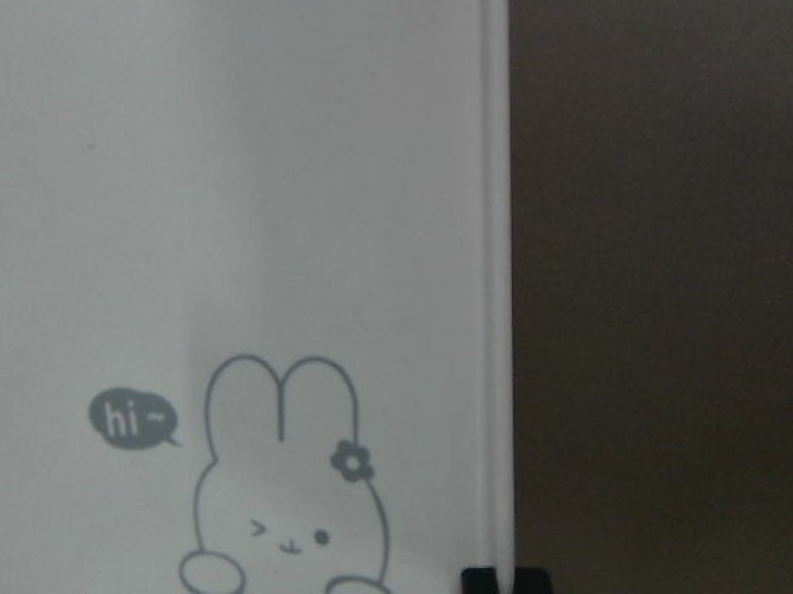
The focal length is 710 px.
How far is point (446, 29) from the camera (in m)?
0.181
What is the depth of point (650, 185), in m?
0.198
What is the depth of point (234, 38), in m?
0.194
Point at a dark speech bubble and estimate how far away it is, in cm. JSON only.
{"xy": [133, 419], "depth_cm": 20.7}
